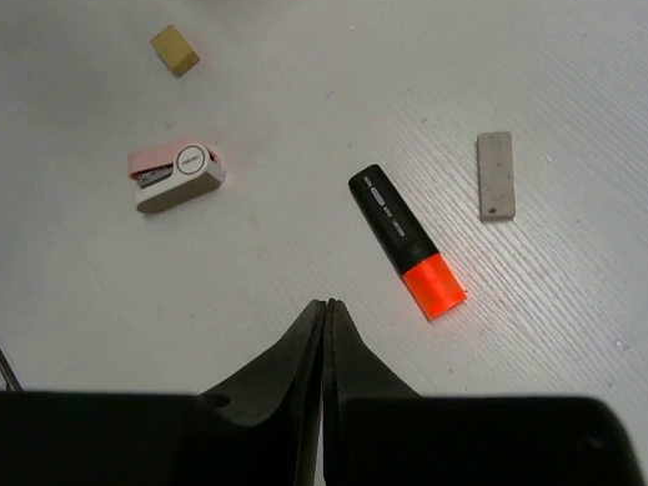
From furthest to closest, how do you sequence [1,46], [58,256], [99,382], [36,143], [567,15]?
[1,46] → [36,143] → [58,256] → [99,382] → [567,15]

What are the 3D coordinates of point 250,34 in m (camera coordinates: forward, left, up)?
(0.375, 0.055, 0.157)

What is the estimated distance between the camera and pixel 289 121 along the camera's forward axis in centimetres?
35.2

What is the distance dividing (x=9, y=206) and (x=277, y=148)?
0.733 feet

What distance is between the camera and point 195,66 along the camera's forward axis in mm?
380

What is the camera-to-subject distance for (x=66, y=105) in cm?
40.2

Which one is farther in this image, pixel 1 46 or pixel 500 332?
pixel 1 46

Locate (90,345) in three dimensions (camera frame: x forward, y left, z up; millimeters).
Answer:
(353, 166, -73)

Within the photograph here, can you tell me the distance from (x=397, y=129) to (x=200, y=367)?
0.208m

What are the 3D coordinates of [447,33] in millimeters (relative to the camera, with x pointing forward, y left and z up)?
(337, -85, 145)

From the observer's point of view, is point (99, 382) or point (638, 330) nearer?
point (638, 330)

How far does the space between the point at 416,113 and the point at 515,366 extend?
0.576 ft

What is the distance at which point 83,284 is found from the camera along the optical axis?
364 mm

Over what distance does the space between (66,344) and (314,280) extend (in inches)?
7.43

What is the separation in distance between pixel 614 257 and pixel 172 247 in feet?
0.951

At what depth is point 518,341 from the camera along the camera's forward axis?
0.937 feet

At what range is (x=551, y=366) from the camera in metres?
0.278

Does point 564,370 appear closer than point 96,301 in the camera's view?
Yes

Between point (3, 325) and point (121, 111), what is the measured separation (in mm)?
184

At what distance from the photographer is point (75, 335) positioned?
357mm

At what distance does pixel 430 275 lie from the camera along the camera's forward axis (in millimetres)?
291

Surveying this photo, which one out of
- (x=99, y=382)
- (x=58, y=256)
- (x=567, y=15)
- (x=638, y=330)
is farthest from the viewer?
(x=58, y=256)

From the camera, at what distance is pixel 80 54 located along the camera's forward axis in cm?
40.9
